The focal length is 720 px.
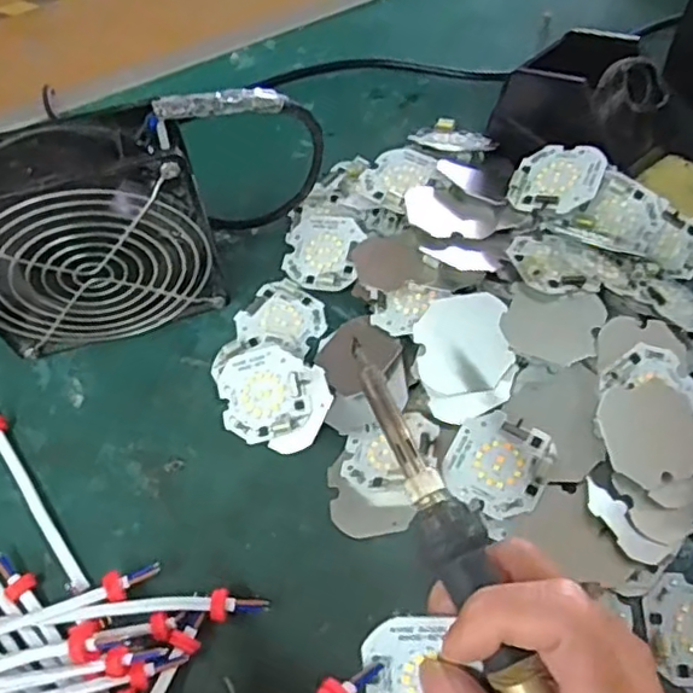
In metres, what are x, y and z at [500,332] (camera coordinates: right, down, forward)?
(0.076, -0.007, 0.353)

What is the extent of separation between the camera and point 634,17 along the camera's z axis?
0.517m

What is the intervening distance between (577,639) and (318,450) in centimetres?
18.8

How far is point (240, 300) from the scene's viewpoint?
41.0 centimetres

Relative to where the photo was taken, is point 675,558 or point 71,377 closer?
point 675,558

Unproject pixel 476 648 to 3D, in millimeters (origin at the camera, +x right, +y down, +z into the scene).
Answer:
(37, 86, 203)

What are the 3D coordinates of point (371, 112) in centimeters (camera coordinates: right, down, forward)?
(1.7, -15.6, 48.0)

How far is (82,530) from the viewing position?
348mm

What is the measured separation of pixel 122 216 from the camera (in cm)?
33.2

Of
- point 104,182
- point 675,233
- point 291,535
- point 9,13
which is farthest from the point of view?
point 9,13

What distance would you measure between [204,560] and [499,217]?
23.6 centimetres

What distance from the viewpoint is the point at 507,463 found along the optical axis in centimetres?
33.9

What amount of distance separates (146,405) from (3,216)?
0.120 m

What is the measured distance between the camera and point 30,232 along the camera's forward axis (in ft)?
1.048

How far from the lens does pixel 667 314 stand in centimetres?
36.6

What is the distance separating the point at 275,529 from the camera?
1.136 ft

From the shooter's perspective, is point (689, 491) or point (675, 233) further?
point (675, 233)

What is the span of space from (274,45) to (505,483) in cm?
35.8

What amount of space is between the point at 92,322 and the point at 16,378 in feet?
0.186

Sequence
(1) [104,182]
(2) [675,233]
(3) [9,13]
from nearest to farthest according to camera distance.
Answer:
(1) [104,182] < (2) [675,233] < (3) [9,13]

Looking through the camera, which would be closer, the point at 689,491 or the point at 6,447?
the point at 689,491

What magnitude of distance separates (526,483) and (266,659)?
143 mm

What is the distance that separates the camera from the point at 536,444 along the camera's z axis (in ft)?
1.113
